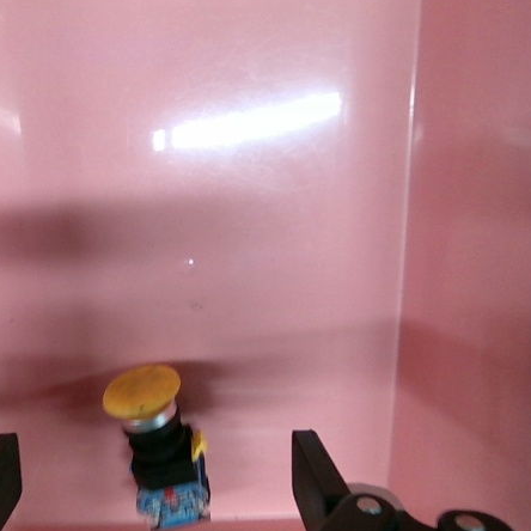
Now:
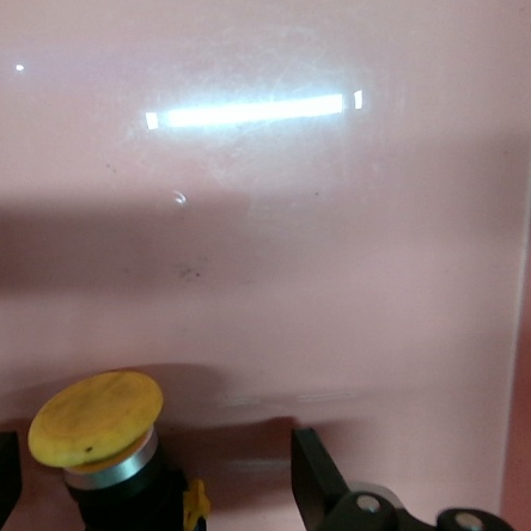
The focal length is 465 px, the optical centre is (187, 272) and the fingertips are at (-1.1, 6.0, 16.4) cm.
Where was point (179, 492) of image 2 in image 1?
[190, 438]
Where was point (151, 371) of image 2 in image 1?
[172, 364]
